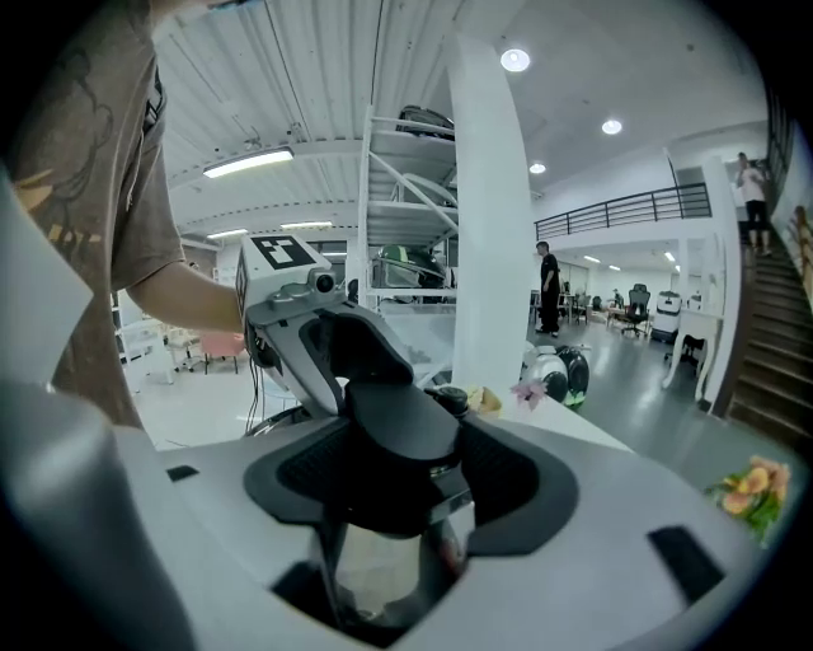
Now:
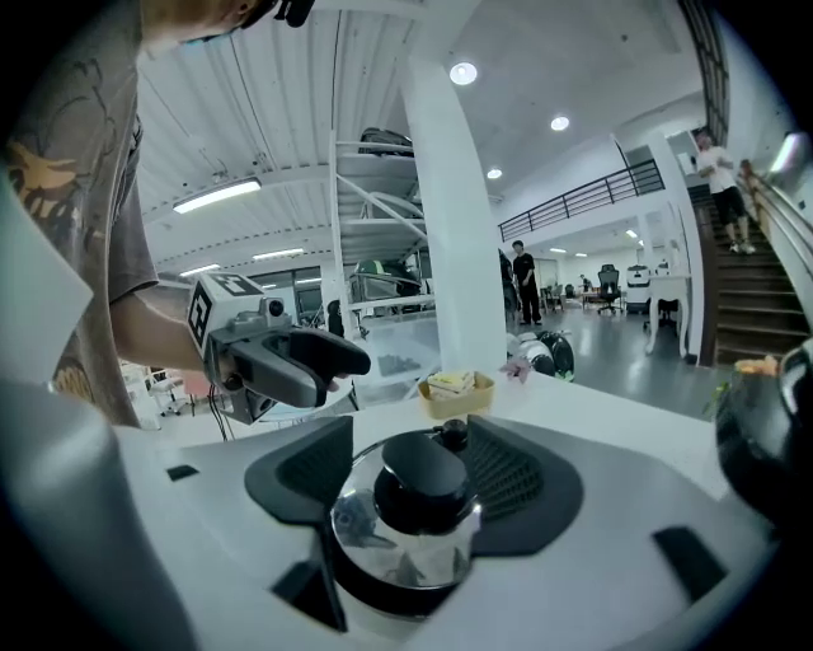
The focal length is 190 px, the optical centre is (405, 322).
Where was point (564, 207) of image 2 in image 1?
[605, 216]
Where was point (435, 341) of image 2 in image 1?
[450, 337]
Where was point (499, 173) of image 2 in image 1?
[542, 168]
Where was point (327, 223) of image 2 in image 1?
[357, 199]
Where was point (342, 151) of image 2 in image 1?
[378, 128]
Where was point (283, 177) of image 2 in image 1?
[317, 149]
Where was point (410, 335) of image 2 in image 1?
[427, 327]
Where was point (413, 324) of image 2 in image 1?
[431, 317]
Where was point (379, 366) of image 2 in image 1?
hidden
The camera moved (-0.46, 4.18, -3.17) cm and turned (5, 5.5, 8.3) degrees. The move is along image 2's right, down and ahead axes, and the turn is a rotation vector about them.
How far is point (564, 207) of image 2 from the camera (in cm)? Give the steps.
In image 1: (605, 216)
Lens distortion: too large to triangulate
Estimated depth ~ 421.9 cm
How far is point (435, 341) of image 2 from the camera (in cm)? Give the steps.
In image 1: (450, 337)
Lens distortion: small
With the camera's turn undone = (450, 337) rotated by (-5, -5.5, -8.3) degrees = (434, 348)
Disparity in y = 348 - 341 = 7 px, too small to triangulate
Estimated depth ~ 110.3 cm
